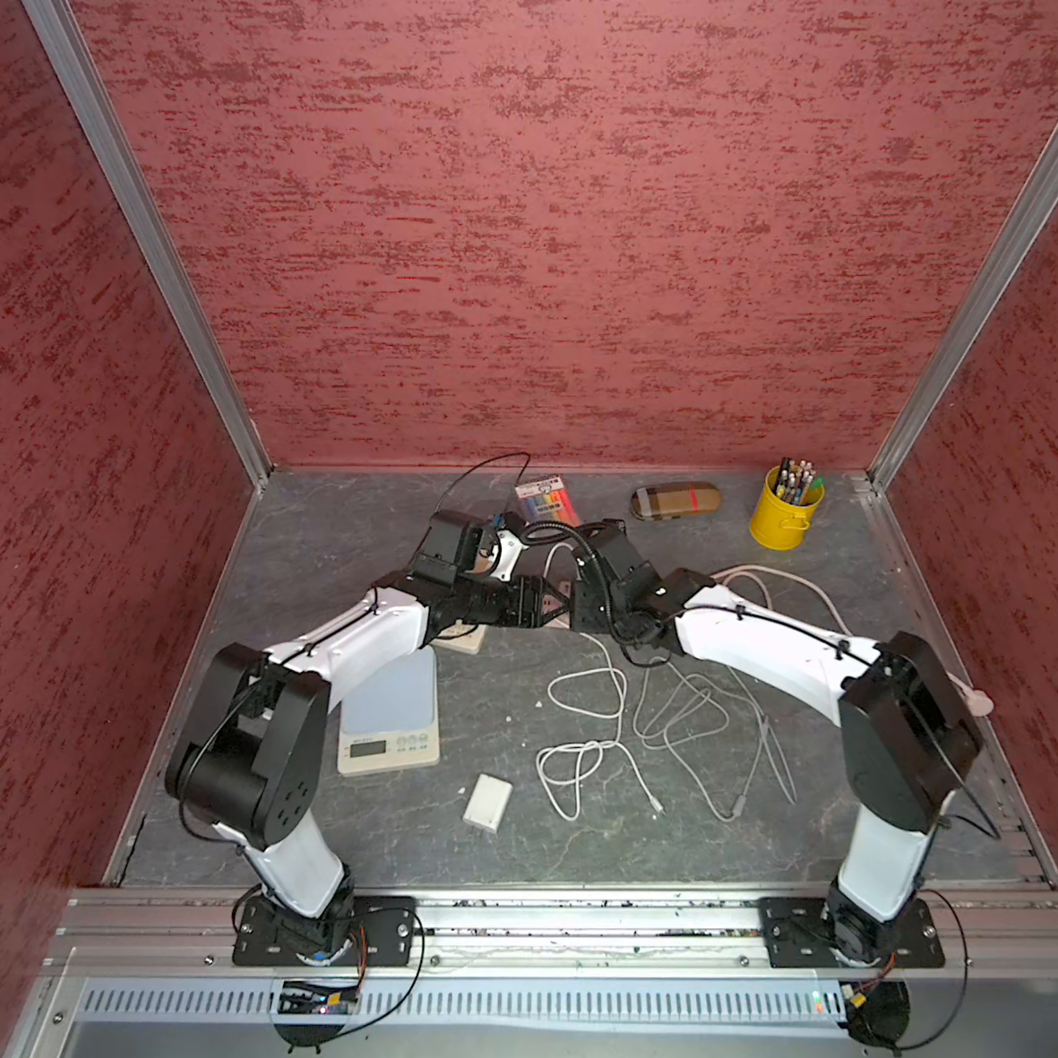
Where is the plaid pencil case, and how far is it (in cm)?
(688, 499), 114.5 cm
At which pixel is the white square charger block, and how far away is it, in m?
(485, 808), 0.825 m
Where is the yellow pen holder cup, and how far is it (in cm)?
(787, 498), 102.2 cm
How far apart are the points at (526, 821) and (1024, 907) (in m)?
0.613
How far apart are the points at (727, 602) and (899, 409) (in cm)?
77.1
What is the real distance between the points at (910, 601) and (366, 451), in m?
1.008
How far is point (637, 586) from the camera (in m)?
0.707
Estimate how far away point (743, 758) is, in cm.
89.3
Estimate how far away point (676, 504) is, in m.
1.148
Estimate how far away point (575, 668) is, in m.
0.977
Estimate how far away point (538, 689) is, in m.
0.954
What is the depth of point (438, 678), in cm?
96.0
